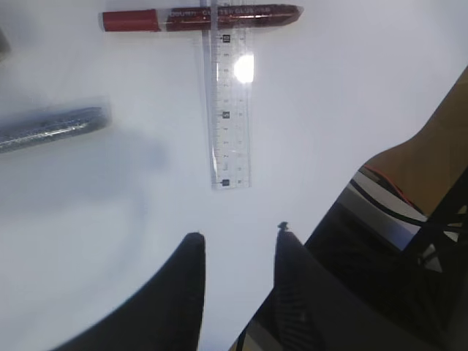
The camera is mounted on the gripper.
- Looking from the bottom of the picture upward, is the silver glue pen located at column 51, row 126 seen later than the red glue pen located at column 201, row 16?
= no
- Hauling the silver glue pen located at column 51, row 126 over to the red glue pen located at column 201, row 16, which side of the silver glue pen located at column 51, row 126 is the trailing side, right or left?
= left
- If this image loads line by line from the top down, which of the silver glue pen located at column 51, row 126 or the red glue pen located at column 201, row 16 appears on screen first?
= the red glue pen
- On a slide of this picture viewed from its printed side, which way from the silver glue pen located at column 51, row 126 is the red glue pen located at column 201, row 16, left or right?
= right
